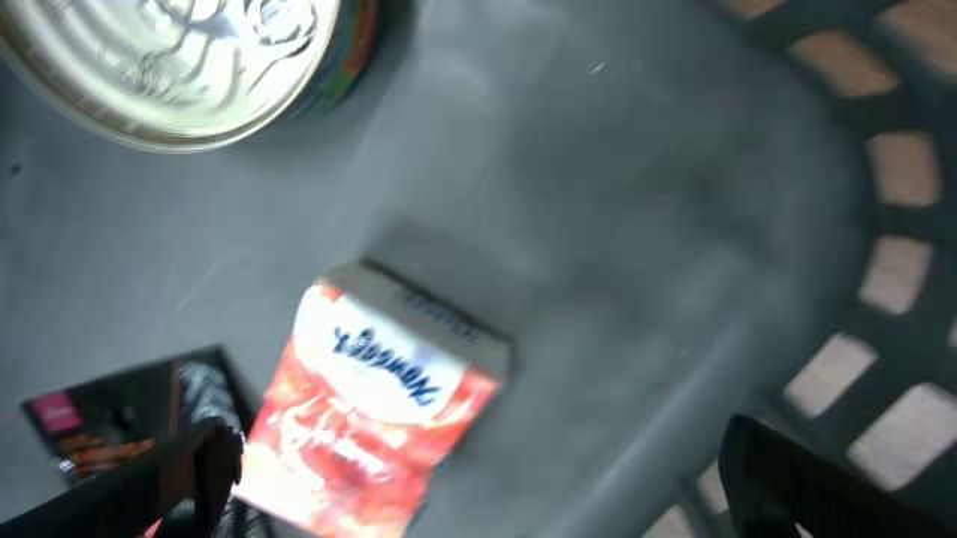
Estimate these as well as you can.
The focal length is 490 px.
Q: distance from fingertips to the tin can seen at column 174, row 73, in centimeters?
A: 11.7 centimeters
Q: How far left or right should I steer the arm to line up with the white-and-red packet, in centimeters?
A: left 2.2 centimeters
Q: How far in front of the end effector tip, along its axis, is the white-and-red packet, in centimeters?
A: 3.0 centimeters
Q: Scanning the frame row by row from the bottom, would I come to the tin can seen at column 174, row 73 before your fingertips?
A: no
